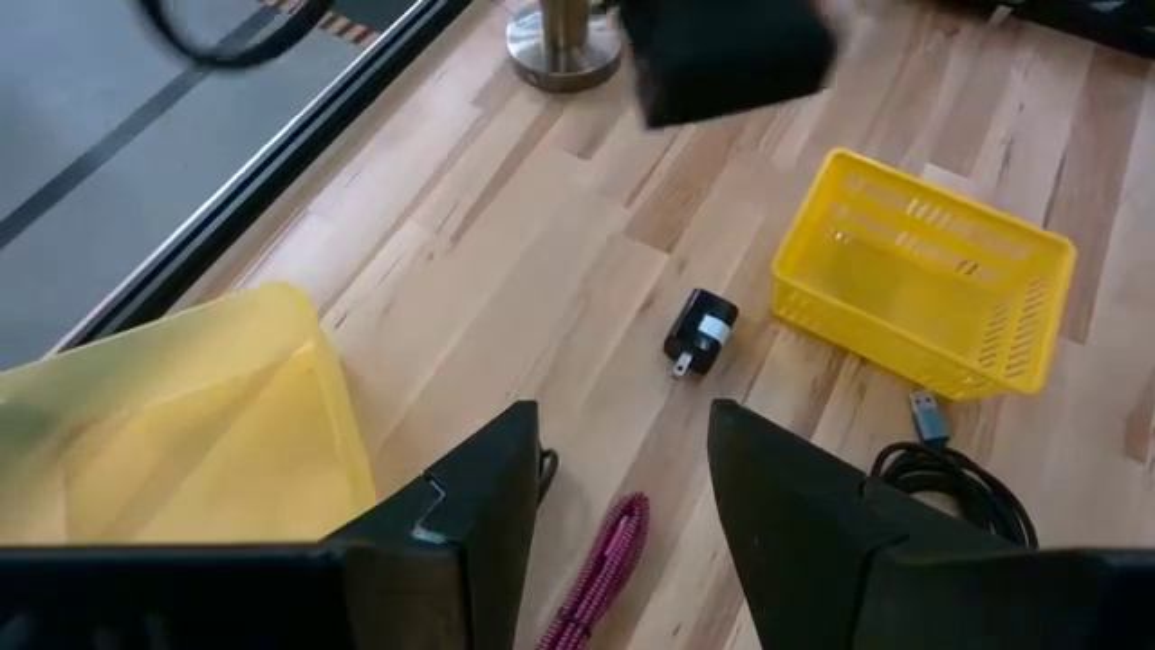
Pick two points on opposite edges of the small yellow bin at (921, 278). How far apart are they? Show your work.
Physical span ≈ 12.1 cm
Edges: (889, 369), (960, 195)
Span in the image = √((960 - 889)² + (369 - 195)²) = 188 px
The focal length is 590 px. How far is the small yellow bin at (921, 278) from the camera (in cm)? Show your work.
Distance from the camera = focal length · physical span / span in the image = 590 · 12.1 / 188 = 38.0 cm
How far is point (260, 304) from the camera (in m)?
0.336
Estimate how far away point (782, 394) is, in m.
0.371
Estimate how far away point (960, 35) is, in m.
0.522
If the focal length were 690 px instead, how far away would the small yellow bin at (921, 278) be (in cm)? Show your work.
Distance from the camera = focal length · physical span / span in the image = 690 · 12.1 / 188 = 44.4 cm
